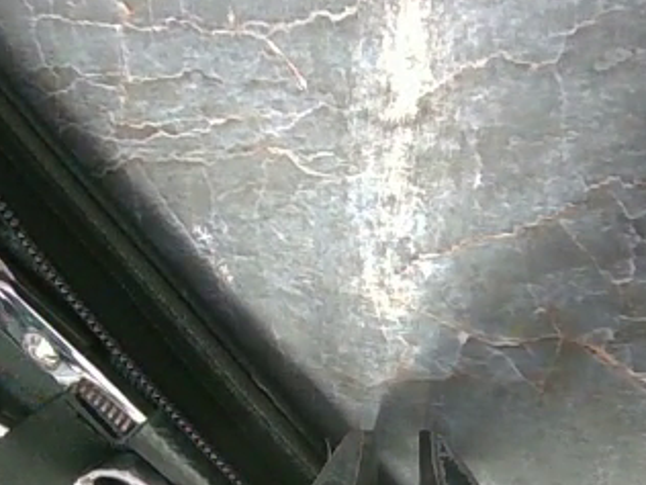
- the point at (307, 152) distance to camera (centimetres): 13.7
- farther from lens, the point at (552, 289) or the point at (82, 428): point at (82, 428)
- the point at (82, 428)–the point at (610, 191) distance (centimetres): 11.4
